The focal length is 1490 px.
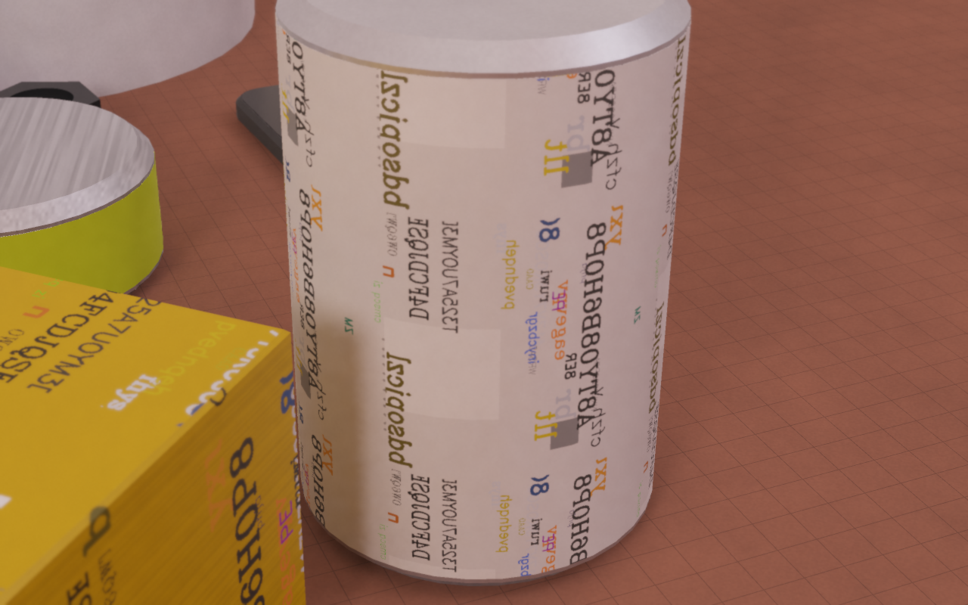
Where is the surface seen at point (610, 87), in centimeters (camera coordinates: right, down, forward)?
(2.1, -3.5, 24.2)

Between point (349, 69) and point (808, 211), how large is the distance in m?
0.23

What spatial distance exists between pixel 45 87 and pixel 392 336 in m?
0.26

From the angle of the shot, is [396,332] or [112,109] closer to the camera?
[396,332]

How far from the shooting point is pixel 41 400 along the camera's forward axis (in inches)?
8.47

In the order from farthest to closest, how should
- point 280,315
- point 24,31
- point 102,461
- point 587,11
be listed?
1. point 24,31
2. point 280,315
3. point 587,11
4. point 102,461

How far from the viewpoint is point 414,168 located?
24.4 cm

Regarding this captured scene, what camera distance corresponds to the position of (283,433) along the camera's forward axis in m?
0.24

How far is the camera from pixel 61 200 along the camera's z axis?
360 mm

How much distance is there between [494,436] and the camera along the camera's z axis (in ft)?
0.88

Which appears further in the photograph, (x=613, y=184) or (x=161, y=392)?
(x=613, y=184)

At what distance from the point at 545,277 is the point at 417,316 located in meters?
0.02

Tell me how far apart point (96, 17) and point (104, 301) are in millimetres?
287

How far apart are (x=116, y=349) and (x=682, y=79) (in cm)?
10.8

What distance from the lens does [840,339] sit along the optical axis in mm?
375

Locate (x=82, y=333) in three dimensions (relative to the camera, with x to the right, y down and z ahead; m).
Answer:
(-0.063, 0.005, 0.232)

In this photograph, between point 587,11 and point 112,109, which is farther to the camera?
point 112,109

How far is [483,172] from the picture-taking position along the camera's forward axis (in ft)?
0.80

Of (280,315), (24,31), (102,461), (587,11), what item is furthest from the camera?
(24,31)

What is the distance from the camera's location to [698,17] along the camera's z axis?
0.60m

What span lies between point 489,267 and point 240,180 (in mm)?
220

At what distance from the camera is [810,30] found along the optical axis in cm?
59.0

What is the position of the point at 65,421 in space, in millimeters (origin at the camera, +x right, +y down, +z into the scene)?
(-59, 17, 210)
